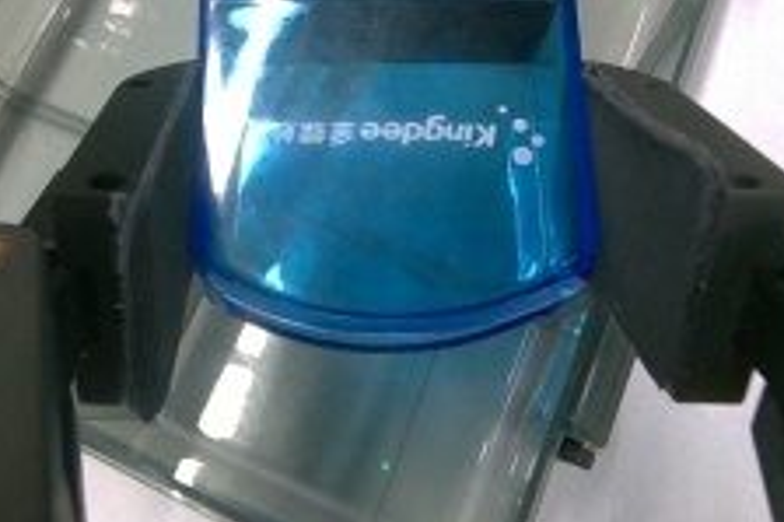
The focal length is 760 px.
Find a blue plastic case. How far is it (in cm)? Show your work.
Location: (400, 229)
Opposite edges: (201, 124), (586, 124)
Size in pixels = 586 - 201 = 385 px
True size ≈ 5.1 cm
Depth = focal length · true size / size in pixels = 760 · 5.1 / 385 = 10.1 cm
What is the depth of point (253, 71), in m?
0.103
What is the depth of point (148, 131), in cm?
8.9
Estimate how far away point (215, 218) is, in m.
0.099
